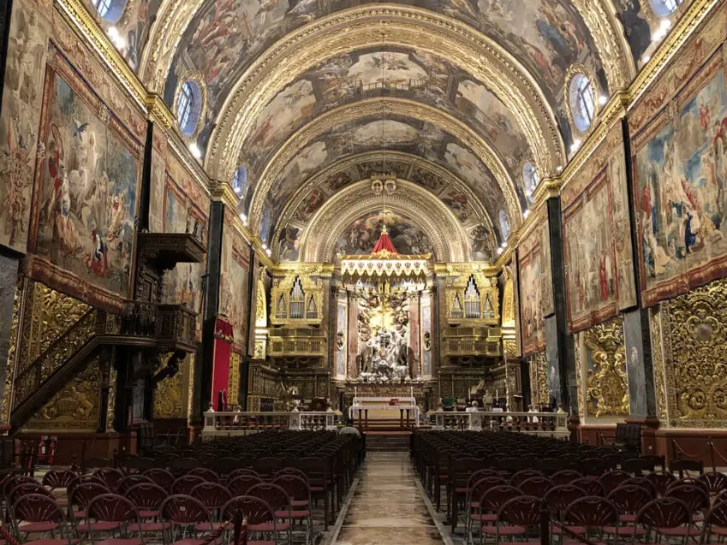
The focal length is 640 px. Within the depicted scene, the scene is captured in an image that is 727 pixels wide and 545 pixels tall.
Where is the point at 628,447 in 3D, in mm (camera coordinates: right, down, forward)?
(6211, 4120, 14923)

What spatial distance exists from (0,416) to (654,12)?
15896 millimetres

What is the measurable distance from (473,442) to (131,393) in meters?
8.44

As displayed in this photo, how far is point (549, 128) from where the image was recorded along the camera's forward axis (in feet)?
75.0

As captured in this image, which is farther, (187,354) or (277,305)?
(277,305)

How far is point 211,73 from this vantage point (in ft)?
69.1

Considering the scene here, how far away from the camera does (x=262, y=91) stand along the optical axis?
23735 millimetres

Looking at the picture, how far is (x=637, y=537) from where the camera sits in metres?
6.80

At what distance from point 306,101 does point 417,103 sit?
5174mm

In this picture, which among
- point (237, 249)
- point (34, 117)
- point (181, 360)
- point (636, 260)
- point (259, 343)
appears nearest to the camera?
point (34, 117)

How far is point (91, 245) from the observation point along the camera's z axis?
14.2 metres

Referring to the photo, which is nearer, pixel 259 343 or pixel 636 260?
pixel 636 260

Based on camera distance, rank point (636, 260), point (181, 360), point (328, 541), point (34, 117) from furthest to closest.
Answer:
point (181, 360) → point (636, 260) → point (34, 117) → point (328, 541)

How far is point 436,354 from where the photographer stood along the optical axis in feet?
114

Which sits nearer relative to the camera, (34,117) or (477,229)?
(34,117)

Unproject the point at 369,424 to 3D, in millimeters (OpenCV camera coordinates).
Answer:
(262, 6531, 27474)

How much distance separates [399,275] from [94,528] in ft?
83.3

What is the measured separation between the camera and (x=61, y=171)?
1303 centimetres

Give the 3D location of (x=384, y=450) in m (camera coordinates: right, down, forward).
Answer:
(0.76, 6.52, 23.46)

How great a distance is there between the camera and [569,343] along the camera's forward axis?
21750 millimetres

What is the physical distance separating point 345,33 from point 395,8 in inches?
81.4

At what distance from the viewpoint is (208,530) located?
20.0ft

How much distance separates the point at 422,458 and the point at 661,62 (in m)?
10.7
